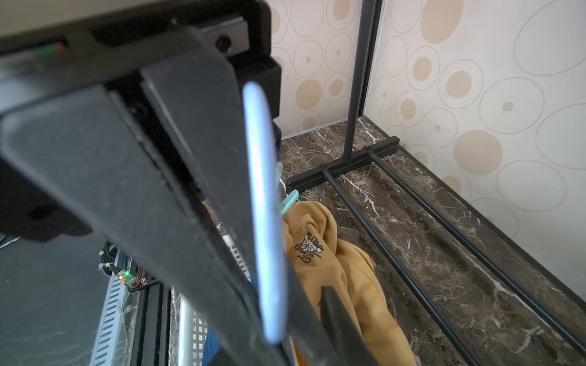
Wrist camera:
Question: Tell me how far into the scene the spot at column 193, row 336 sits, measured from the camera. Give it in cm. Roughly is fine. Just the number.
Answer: 29

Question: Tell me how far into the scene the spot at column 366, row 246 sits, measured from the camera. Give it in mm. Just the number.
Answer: 461

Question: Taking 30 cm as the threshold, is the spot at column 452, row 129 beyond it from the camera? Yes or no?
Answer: Yes.

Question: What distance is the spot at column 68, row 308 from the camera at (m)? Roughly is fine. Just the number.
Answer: 0.42

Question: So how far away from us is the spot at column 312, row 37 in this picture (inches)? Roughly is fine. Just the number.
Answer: 25

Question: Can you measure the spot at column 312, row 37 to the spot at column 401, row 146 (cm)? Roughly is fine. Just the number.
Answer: 44

